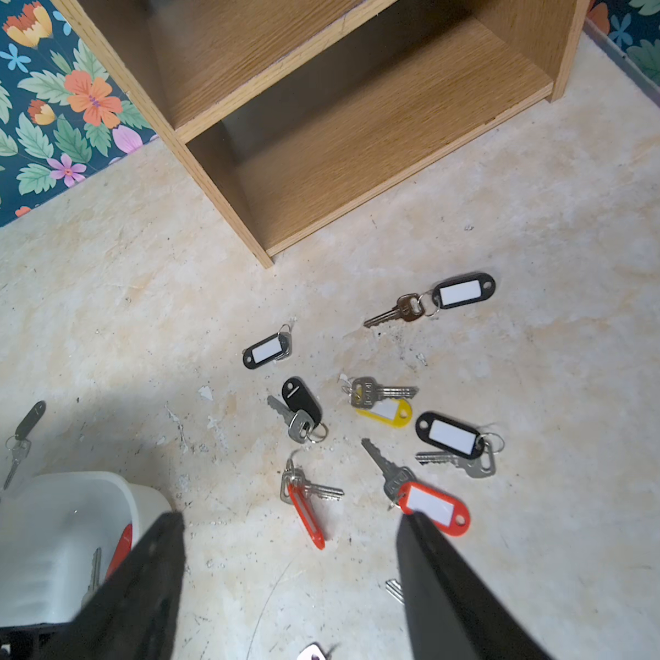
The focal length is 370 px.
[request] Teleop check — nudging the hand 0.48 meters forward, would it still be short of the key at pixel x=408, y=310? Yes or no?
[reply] No
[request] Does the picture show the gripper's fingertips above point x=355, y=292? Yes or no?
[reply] No.
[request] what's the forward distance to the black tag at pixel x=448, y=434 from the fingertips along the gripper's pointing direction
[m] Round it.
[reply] The axial distance from the jaws to the black tag at pixel x=448, y=434 is 0.15 meters.
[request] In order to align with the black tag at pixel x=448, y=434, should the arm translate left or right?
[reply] With respect to the fingers, the black tag at pixel x=448, y=434 is located on the right.
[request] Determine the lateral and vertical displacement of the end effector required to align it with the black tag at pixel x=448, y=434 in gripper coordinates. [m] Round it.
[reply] Aligning the claw with the black tag at pixel x=448, y=434 in the tool frame takes 0.12 meters right and 0.10 meters down.
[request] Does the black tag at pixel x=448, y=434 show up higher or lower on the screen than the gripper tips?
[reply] In the shot, the black tag at pixel x=448, y=434 appears higher than the gripper tips.
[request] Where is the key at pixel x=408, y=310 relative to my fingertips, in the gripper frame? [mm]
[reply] The hand-frame displacement from the fingertips to the key at pixel x=408, y=310 is 110 millimeters right, 48 millimeters down and 232 millimeters forward.
